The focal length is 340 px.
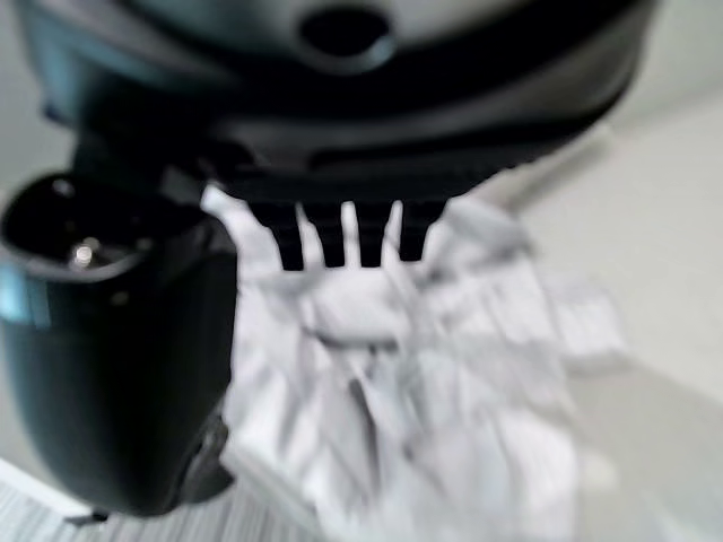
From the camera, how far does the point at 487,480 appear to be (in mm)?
256

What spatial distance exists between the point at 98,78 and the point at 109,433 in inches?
1.91

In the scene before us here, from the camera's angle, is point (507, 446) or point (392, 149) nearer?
point (392, 149)

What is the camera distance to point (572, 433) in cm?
24.3

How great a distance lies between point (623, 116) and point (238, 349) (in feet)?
2.176

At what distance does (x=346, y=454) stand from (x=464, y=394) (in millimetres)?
110

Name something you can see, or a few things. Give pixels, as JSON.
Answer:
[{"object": "pale cloth", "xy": [430, 384]}]

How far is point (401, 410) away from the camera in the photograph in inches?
11.67

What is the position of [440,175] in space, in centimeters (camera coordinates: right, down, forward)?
(1.5, -2.0, 6.3)

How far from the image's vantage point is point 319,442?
282 millimetres

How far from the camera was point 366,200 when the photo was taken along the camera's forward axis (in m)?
0.072

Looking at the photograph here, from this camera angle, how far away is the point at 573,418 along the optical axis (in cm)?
24.7

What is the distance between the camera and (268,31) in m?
0.038

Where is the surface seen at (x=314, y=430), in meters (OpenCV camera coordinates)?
(-0.039, 0.124, 0.286)

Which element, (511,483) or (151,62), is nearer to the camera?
(151,62)

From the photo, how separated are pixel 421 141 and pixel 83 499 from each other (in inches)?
3.23

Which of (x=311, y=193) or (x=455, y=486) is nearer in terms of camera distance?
(x=311, y=193)

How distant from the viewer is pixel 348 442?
11.21 inches
